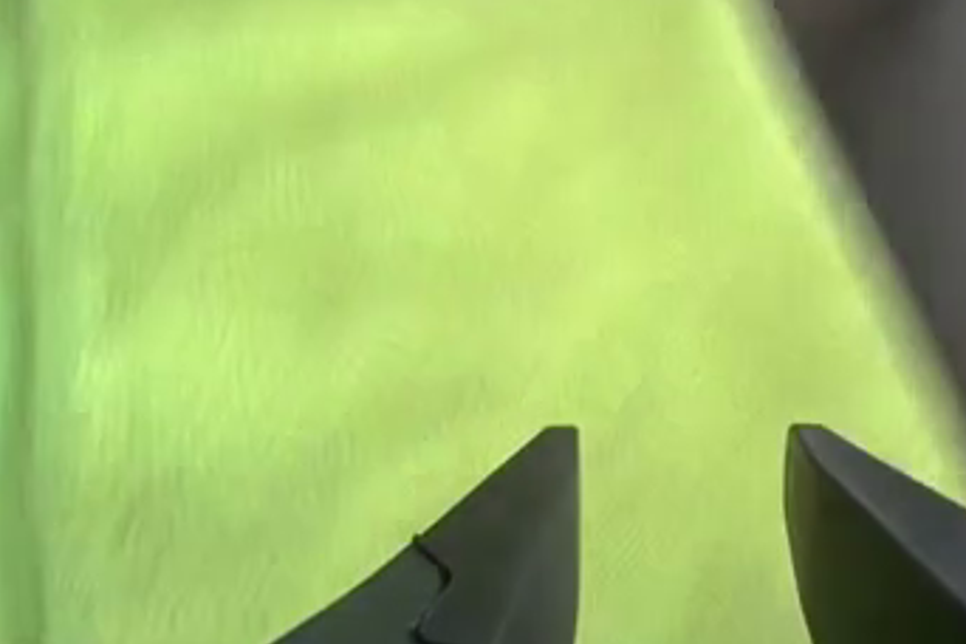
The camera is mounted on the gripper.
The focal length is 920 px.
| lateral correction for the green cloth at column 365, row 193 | left |
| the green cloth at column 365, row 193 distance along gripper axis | 0.074 m |
